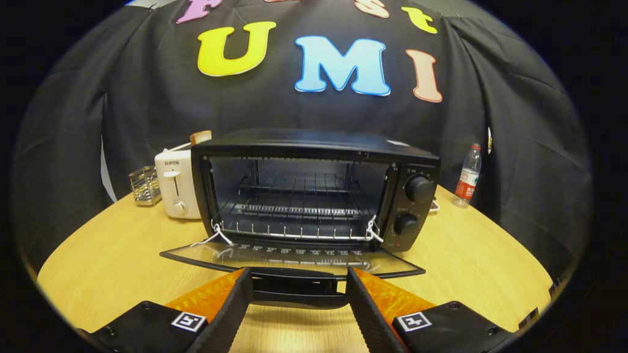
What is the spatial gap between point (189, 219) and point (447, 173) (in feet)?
3.157

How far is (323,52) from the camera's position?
2.002ft

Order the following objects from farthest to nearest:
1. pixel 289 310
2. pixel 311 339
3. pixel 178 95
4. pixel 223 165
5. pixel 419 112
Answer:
pixel 419 112 → pixel 178 95 → pixel 223 165 → pixel 289 310 → pixel 311 339

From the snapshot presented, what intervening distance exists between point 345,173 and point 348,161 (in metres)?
0.266

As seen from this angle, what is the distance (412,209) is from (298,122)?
1.747 ft

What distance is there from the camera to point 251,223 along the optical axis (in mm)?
302

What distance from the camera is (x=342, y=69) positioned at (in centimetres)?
63.3

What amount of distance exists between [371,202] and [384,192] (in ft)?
0.165

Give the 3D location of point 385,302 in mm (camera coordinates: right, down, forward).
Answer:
(40, 75, 81)

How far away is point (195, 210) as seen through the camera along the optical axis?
1.135 ft

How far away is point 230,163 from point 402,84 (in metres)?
0.728

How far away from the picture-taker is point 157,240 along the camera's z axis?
0.888 ft

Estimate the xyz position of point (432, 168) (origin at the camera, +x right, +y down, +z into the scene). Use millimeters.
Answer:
(158, -15, 234)

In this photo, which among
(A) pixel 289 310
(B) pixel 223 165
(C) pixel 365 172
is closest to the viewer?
(A) pixel 289 310

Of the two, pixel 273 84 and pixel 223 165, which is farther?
pixel 273 84

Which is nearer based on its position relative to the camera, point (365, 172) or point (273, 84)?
point (365, 172)

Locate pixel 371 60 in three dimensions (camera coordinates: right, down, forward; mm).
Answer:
(226, -523, 629)

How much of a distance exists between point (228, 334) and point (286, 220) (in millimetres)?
263

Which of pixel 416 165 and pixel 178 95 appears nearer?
pixel 416 165

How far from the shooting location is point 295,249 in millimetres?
272

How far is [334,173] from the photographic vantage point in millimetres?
495

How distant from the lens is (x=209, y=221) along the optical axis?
0.819ft

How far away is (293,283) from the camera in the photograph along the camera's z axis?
134mm
